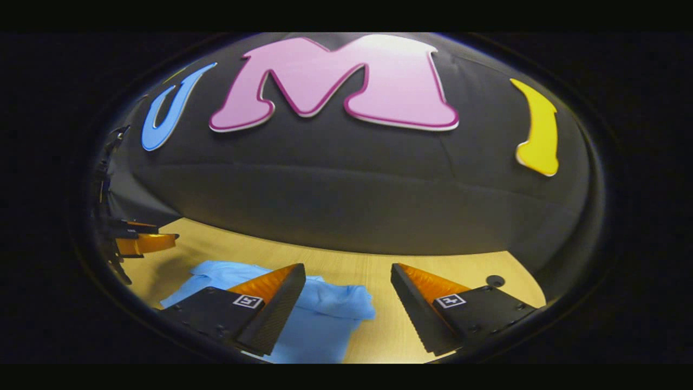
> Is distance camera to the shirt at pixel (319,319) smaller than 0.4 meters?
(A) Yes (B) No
(A) Yes
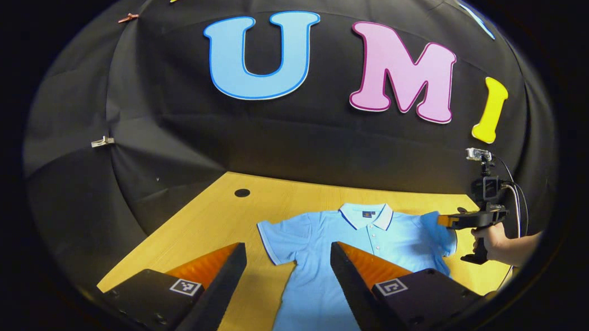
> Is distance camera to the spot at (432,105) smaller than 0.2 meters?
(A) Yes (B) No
(B) No
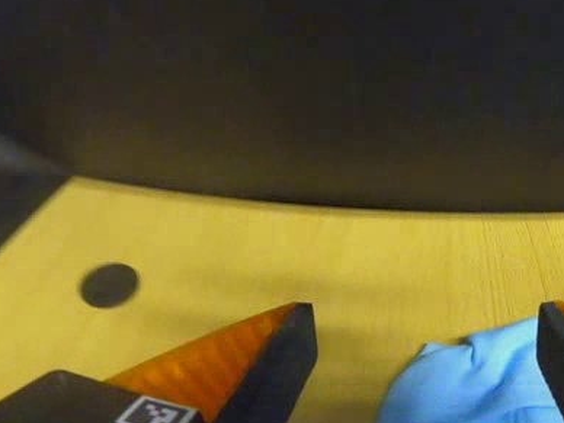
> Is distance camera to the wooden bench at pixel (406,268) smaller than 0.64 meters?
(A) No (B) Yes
(B) Yes
